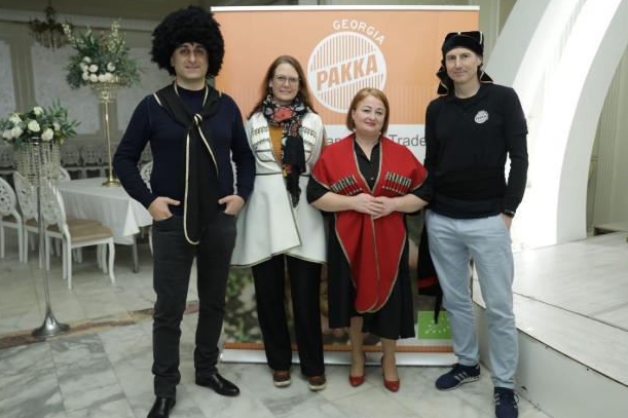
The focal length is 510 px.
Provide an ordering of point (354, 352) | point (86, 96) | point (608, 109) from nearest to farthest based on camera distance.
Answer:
point (354, 352) < point (608, 109) < point (86, 96)

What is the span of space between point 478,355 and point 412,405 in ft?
1.52

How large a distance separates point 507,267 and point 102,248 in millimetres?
3685

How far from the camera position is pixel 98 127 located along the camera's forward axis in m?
11.1

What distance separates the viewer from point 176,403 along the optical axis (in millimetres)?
2321

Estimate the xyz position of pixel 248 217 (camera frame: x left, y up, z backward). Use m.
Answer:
(0.30, -0.04, -2.35)

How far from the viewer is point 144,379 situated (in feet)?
8.48

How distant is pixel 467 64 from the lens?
80.3 inches

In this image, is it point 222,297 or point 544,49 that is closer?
point 222,297

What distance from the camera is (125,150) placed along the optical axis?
204cm

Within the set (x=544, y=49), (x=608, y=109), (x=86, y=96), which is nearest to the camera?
(x=544, y=49)

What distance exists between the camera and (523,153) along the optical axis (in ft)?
6.73

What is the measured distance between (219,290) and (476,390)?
4.25ft

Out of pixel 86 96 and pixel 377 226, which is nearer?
pixel 377 226

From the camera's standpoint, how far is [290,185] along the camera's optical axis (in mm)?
2278

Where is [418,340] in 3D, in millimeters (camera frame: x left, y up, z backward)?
(-551, -692, -2694)

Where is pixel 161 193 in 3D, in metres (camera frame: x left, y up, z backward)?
(0.62, 0.06, -2.08)

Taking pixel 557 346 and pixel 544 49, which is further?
pixel 544 49

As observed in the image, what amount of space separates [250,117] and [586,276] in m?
2.40

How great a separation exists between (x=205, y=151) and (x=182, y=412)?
1151 mm

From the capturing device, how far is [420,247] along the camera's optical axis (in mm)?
2472

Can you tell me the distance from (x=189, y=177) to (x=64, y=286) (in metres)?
2.82

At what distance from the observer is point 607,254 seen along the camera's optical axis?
151 inches
